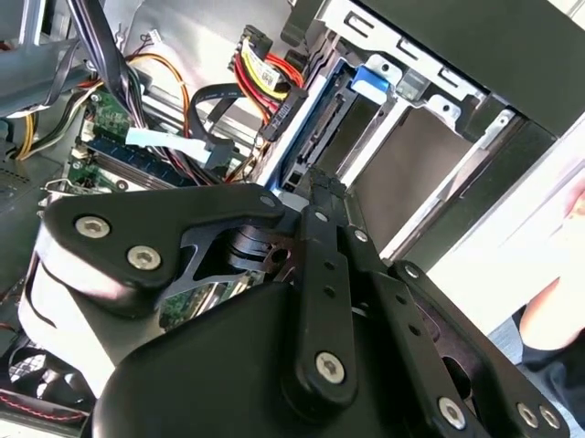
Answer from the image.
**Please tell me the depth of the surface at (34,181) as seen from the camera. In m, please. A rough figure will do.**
0.32 m

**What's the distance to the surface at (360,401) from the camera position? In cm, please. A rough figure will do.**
7 cm

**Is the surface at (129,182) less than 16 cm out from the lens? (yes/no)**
no

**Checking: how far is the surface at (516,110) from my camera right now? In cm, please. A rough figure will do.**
16 cm

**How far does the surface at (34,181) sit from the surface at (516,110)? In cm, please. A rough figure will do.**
36 cm

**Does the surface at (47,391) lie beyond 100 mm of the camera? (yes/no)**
yes

